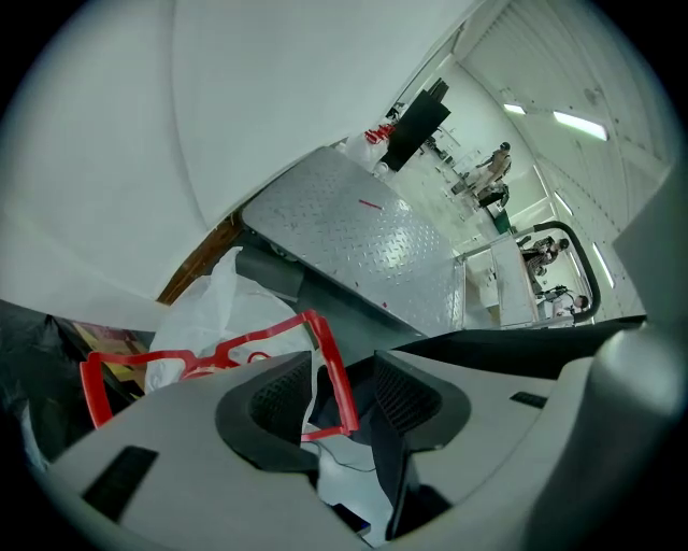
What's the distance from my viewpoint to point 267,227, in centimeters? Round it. 46 cm
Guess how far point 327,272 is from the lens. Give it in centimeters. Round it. 50 cm
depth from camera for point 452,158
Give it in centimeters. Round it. 398 cm
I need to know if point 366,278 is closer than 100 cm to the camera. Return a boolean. true
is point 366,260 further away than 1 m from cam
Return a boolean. false
